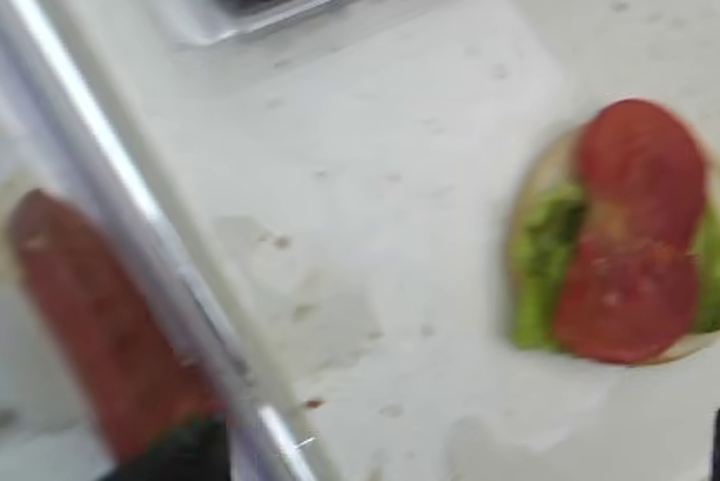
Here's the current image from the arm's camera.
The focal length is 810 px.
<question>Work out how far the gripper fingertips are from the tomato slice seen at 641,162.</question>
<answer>17.2 centimetres</answer>
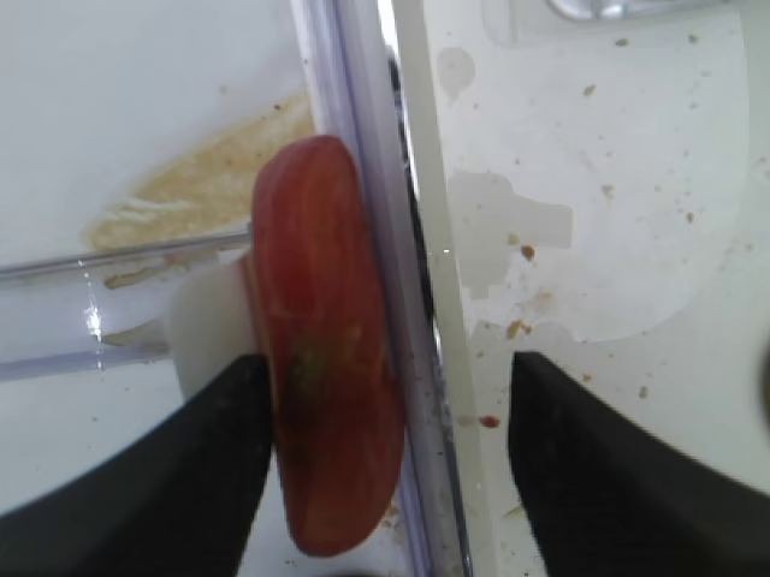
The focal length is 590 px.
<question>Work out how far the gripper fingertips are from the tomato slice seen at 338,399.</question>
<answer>1.2 centimetres</answer>
